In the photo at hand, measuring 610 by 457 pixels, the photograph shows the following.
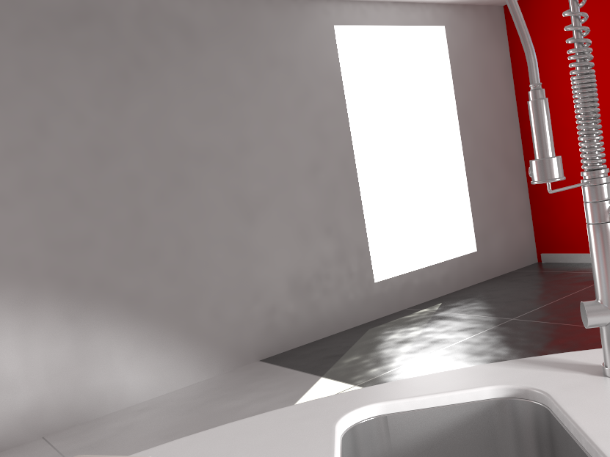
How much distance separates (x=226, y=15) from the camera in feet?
15.2

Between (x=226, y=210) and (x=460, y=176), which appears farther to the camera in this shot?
(x=460, y=176)

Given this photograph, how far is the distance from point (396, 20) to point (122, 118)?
263 centimetres

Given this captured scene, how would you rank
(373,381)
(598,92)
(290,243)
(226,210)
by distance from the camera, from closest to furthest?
1. (373,381)
2. (226,210)
3. (290,243)
4. (598,92)

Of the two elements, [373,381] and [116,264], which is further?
[116,264]

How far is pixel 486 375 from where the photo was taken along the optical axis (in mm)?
1061

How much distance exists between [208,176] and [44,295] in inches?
51.8

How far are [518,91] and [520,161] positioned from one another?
700 millimetres

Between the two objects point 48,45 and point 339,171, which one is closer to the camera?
point 48,45

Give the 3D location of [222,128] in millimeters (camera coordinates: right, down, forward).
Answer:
(-581, -705, 4594)

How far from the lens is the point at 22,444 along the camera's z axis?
3782mm

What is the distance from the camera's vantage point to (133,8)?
4.26 metres

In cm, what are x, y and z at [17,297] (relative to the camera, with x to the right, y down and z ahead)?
(-166, 40, 380)

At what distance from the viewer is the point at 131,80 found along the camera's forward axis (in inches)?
167

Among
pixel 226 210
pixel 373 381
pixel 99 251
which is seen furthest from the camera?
pixel 226 210

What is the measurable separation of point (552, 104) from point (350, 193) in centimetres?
239

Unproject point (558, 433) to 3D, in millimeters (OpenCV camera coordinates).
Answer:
(357, 290, 904)

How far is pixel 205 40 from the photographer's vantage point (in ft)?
14.9

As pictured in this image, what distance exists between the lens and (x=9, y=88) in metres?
3.81

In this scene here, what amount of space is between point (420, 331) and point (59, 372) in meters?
2.46

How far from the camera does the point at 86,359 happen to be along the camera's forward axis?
158 inches

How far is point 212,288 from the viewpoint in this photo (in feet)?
14.8

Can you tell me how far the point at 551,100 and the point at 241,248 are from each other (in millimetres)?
3483
